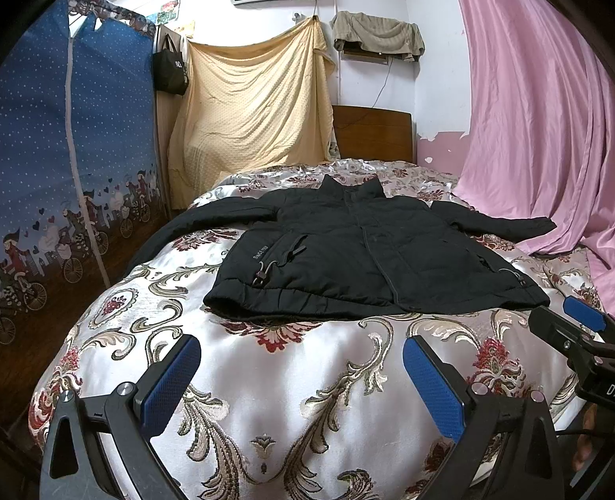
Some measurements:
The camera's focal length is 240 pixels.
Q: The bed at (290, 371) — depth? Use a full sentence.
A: The distance between the lens and the bed at (290, 371) is 6.2 inches.
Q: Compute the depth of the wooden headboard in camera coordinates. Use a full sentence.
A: From where the picture was taken, the wooden headboard is about 73.5 inches away.
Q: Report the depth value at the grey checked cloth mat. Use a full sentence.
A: I can't tell, because I don't see any grey checked cloth mat.
